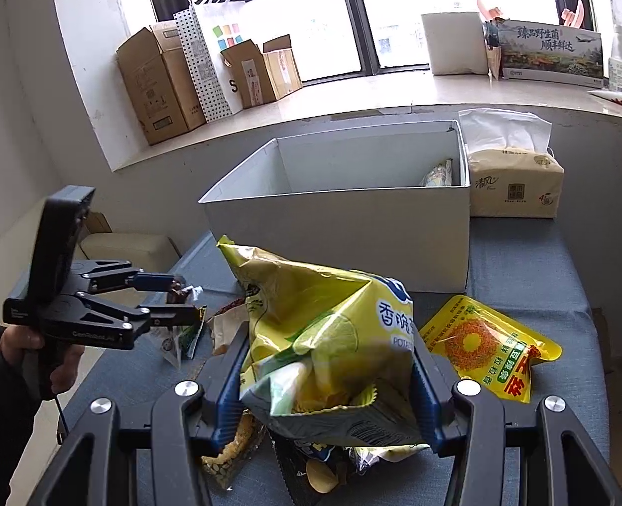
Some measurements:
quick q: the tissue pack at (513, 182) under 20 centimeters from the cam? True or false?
False.
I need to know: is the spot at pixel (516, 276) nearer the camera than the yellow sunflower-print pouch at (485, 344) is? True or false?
False.
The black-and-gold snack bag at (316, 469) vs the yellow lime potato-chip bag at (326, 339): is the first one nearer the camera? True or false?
False.
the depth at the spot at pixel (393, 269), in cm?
29.5 centimeters.
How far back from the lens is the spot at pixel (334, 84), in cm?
84.8 centimeters.
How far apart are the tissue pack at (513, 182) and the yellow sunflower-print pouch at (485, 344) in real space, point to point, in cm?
22.3 centimeters.
